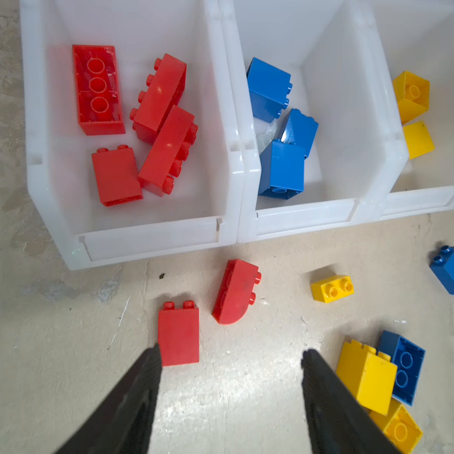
### After spinning the image half a turn, is the small blue brick located at (408, 355) on the left-hand side?
yes

### If the gripper visits the yellow lego located at (364, 369) and then comes home, is the homeward part of the trip rightward as seen from the wrist camera?
no

